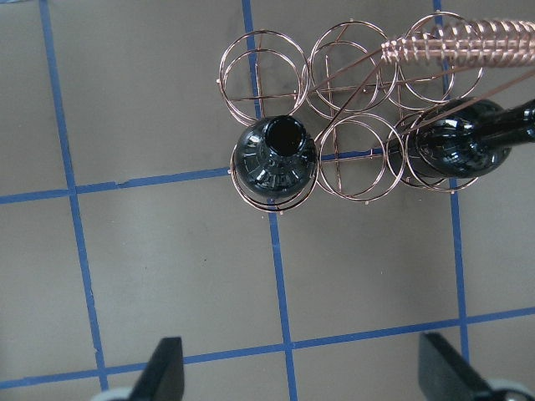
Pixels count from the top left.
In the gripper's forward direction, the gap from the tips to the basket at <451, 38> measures 26 millimetres.
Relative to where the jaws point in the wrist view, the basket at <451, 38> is 131 millimetres up.
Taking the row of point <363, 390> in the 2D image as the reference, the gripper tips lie above it.
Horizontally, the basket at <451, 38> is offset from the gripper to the right.
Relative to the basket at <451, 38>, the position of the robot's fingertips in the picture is lower.
